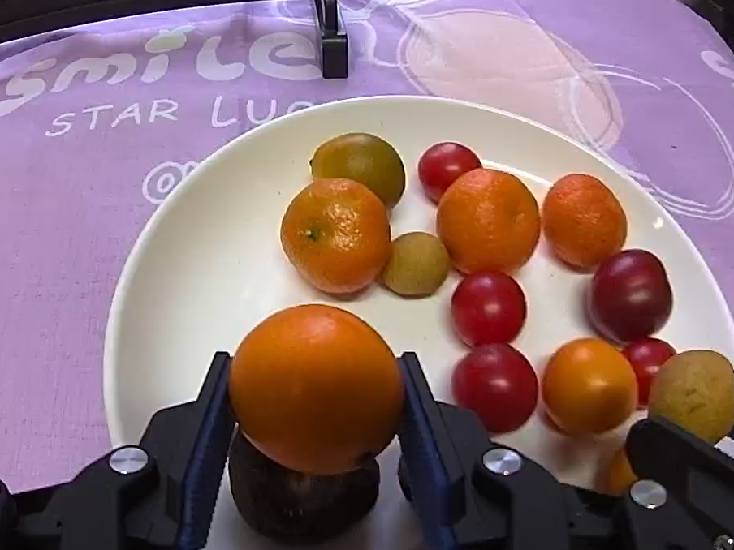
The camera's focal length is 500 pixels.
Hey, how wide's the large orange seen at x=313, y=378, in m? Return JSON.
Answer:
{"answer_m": 0.04}
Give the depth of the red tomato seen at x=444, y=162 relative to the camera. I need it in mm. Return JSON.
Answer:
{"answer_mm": 221}
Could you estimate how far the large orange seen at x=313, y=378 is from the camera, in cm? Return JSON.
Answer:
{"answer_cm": 10}
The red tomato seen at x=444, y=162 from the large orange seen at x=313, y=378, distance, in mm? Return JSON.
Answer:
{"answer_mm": 154}
